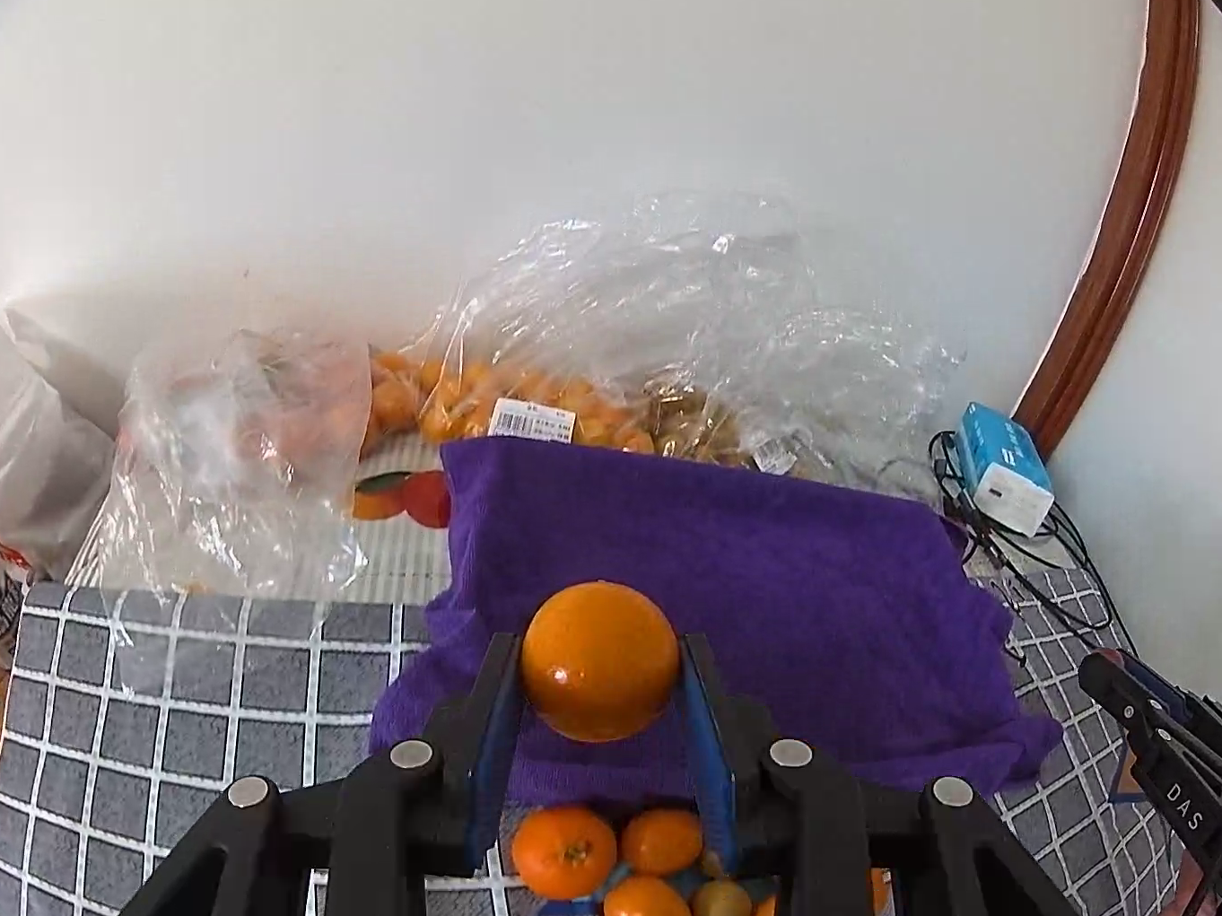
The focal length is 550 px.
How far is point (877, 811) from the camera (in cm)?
6.4
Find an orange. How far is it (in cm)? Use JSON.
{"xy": [599, 649], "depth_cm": 10.2}
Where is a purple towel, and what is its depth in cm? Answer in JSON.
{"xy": [833, 605], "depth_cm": 33.3}
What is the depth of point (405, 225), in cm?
35.7
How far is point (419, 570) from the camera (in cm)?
30.4
